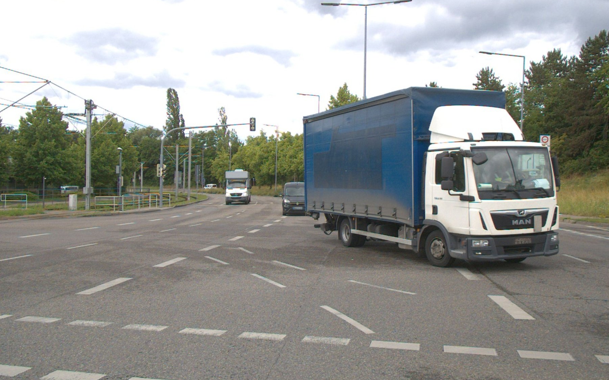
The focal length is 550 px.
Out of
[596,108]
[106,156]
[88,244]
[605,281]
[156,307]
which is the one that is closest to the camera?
[156,307]

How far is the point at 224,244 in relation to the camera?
1582 cm

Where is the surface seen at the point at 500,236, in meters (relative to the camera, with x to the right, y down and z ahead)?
(3.81, 0.86, 10.64)

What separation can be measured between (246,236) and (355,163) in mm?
6322

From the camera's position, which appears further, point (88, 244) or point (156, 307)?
point (88, 244)

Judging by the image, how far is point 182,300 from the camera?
770 cm

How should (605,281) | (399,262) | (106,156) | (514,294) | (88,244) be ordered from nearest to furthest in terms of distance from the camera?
(514,294)
(605,281)
(399,262)
(88,244)
(106,156)

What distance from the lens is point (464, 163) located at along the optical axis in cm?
1043

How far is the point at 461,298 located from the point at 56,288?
20.5ft

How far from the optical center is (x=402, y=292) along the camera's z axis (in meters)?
8.36

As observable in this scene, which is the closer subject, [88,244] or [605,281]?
[605,281]

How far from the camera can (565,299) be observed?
785 centimetres

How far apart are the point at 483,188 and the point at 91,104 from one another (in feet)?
126

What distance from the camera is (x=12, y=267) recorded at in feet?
37.2

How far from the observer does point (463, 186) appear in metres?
10.7

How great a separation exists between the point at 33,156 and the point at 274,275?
5687 cm

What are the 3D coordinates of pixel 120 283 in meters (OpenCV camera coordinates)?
(-3.08, 1.48, 9.14)

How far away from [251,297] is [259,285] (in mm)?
1067

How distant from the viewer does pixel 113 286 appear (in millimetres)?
8954

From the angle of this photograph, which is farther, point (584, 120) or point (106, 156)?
point (106, 156)

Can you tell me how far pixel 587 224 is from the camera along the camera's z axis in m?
24.2

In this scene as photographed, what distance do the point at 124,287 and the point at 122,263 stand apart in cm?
306

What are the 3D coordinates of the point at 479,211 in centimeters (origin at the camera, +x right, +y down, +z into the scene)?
(340, 39, 1060)
